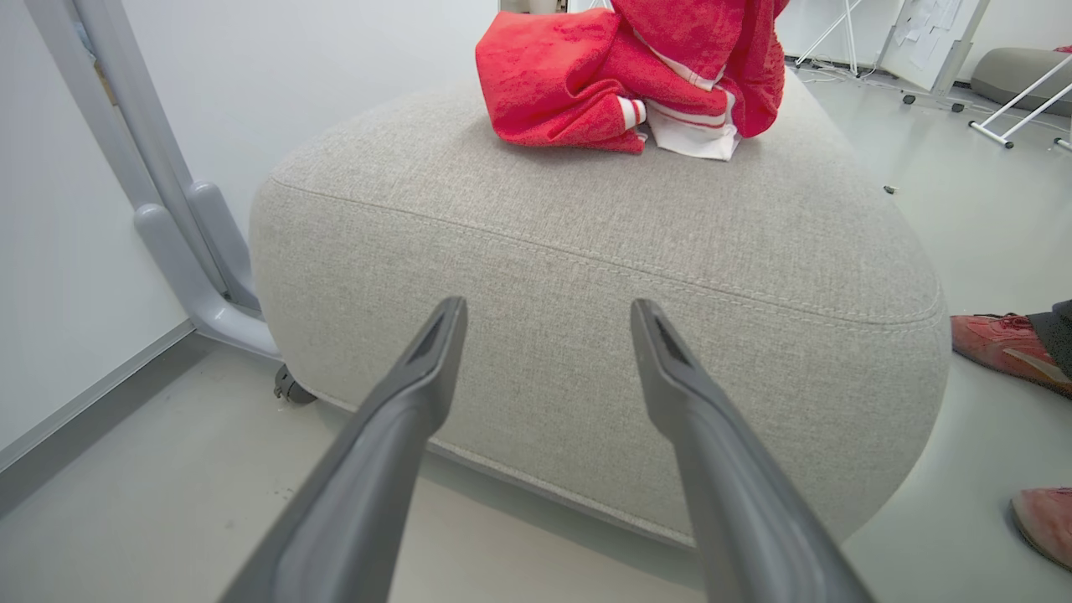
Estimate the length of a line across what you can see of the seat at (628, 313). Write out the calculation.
Physical span ~ 50.5 cm
Opposite edges: (266, 320), (944, 308)
Span in the image = sqrt((944 - 266)**2 + (320 - 308)**2) = 678 px
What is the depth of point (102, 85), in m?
0.393
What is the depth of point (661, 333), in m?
0.092
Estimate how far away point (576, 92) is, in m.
0.283
